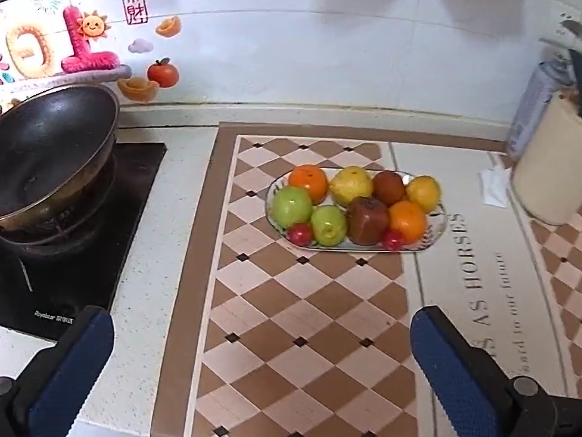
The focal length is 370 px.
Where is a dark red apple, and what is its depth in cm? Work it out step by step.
Location: (368, 219)
Edge pixels: (367, 197), (368, 246)
Size in the image = sqrt((368 - 367)^2 + (246 - 197)^2) = 49 px
True size ≈ 6.6 cm
Distance = focal length * true size / size in the image = 370 * 6.6 / 49 = 49.8 cm
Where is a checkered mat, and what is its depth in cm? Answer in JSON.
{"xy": [293, 334], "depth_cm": 44.1}
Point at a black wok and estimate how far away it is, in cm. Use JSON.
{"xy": [37, 157], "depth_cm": 57.6}
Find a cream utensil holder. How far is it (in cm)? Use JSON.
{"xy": [560, 167], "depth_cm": 46.1}
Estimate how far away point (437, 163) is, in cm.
63.7
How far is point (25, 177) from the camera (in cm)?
55.1
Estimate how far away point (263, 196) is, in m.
0.594
